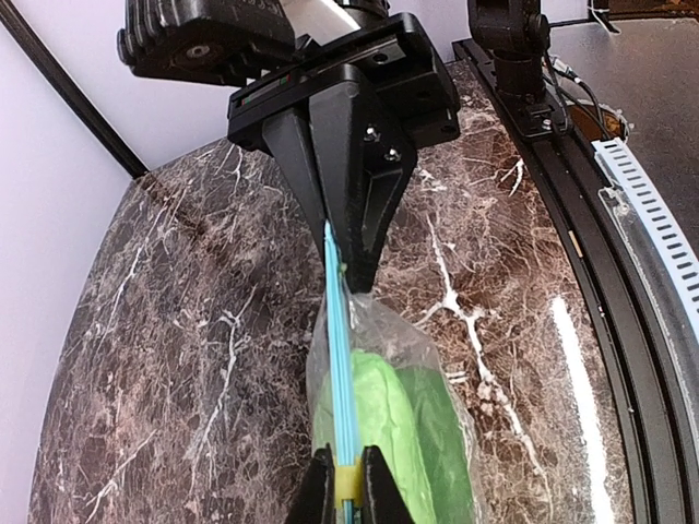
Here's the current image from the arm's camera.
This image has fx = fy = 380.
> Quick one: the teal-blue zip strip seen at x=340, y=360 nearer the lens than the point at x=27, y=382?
yes
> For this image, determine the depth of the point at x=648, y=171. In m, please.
The camera is 0.292 metres from the point at x=648, y=171.
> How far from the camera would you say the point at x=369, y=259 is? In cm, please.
About 15.1 centimetres.
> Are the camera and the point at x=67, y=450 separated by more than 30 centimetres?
yes
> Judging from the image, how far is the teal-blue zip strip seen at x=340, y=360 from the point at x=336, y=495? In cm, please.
Straight line: 4.0 centimetres.
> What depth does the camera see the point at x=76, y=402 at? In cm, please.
Depth: 40.8 centimetres.
